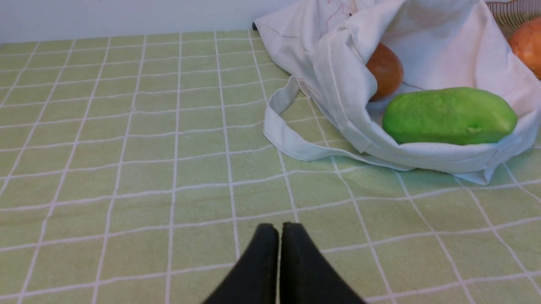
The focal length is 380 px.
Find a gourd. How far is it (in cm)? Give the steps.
Location: (449, 116)
Endpoints: (383, 116), (516, 116)
Span in pixels = 516 - 383 = 133 px
Physical span ≈ 10.8 cm
Distance from the camera = focal length * physical span / span in pixels = 380 * 10.8 / 133 = 30.9 cm
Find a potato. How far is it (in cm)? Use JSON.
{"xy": [385, 69], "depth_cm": 37.0}
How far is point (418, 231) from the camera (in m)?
0.28
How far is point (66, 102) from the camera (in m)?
0.41
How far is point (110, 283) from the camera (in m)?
0.25
